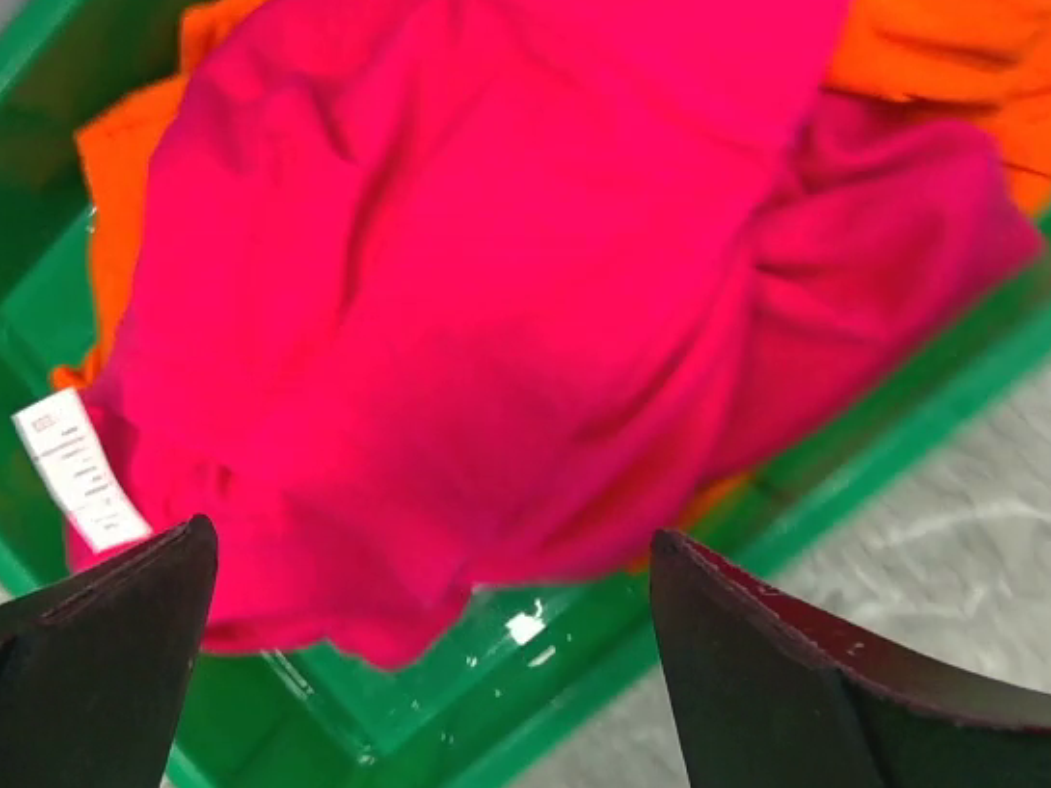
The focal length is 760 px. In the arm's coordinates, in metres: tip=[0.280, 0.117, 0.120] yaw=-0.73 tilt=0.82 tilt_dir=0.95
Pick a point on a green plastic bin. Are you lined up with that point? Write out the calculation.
Green plastic bin: pixel (323, 765)
Going straight down, the gripper lands at: (445, 525)
Gap right in the picture: about -0.054 m
Gap up in the picture: about -0.099 m
Picture right, in the arm's axes = (cos(yaw), sin(yaw)) = (cos(-0.73), sin(-0.73)) = (0.745, -0.667)
Picture up, in the arm's axes = (-sin(yaw), cos(yaw)) = (0.667, 0.745)
Move = gap right * picture right + gap up * picture up = -0.054 * (0.745, -0.667) + (-0.099) * (0.667, 0.745) = (-0.106, -0.038) m
New position = tip + move = (0.280, 0.117) + (-0.106, -0.038) = (0.174, 0.079) m
Distance to move = sqrt((-0.106)^2 + (-0.038)^2) = 0.113 m
Lined up (within 0.02 m)? 0.113 >= 0.02, so no
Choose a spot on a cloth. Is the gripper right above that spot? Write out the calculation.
Cloth: pixel (477, 266)
Going straight down, the gripper lands at: (445, 525)
Gap right in the picture: about 0.005 m
Gap up in the picture: about 0.058 m
Picture right, in the arm's axes = (cos(yaw), sin(yaw)) = (cos(-0.73), sin(-0.73)) = (0.745, -0.667)
Picture up, in the arm's axes = (-sin(yaw), cos(yaw)) = (0.667, 0.745)
Move = gap right * picture right + gap up * picture up = 0.005 * (0.745, -0.667) + 0.058 * (0.667, 0.745) = (0.042, 0.040) m
New position = tip + move = (0.280, 0.117) + (0.042, 0.040) = (0.322, 0.157) m
Distance to move = sqrt(0.042^2 + 0.040^2) = 0.058 m
Lined up (within 0.02 m)? 0.058 >= 0.02, so no
